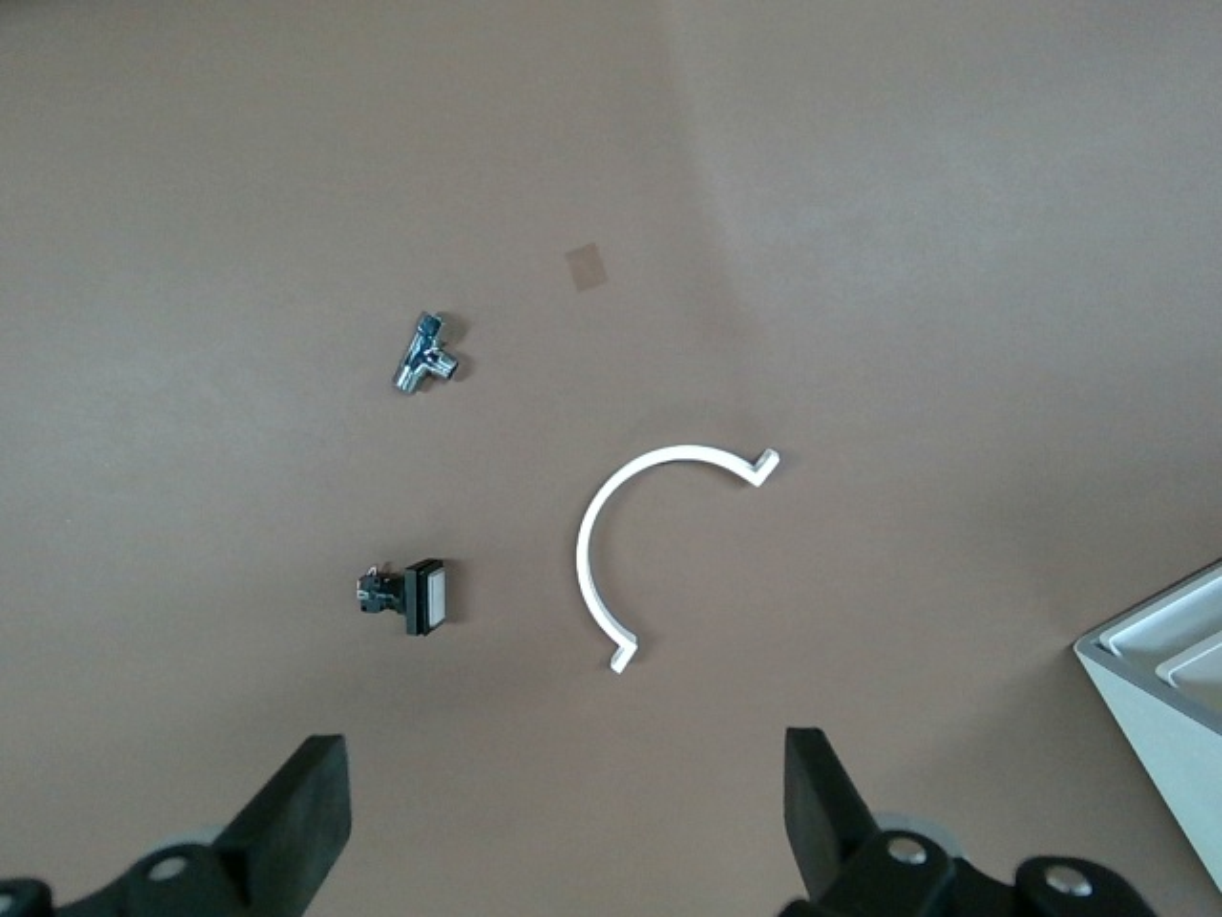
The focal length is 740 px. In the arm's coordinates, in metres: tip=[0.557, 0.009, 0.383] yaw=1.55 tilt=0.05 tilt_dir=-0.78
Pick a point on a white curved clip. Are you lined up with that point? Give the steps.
White curved clip: at (757, 472)
Spot straight below the gripper: (620, 486)
Offset right in the picture ≈ 0.098 m
Offset up in the picture ≈ 0.010 m
Picture right, in the arm's axes = (cos(yaw), sin(yaw)) = (cos(1.55), sin(1.55)) = (0.021, 1.000)
Picture up, in the arm's axes = (-sin(yaw), cos(yaw)) = (-1.000, 0.021)
Move = offset right × picture right + offset up × picture up = 0.098 × (0.021, 1.000) + 0.010 × (-1.000, 0.021) = (-0.008, 0.098) m
New position = tip + move = (0.557, 0.009) + (-0.008, 0.098) = (0.549, 0.107) m
Distance to move = √((-0.008)² + 0.098²) = 0.098 m
Lined up (within 0.02 m)? 0.098 ≥ 0.02, so no
